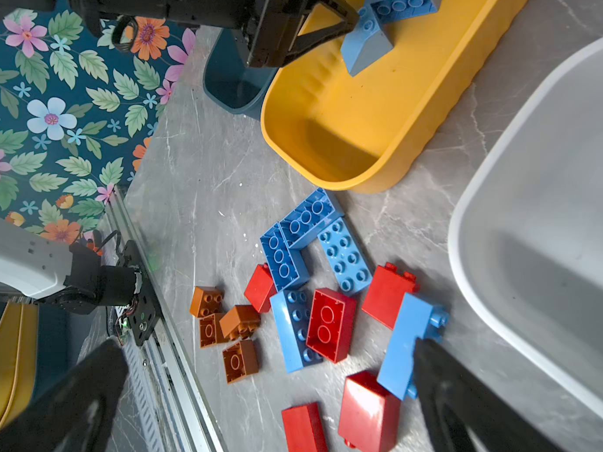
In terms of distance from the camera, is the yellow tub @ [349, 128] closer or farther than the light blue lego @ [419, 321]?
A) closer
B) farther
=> B) farther
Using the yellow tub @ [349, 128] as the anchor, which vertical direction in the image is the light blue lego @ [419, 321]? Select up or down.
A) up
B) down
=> B) down
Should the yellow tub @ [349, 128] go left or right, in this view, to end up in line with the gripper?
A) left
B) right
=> A) left
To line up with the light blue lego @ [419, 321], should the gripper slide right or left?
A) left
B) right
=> B) right
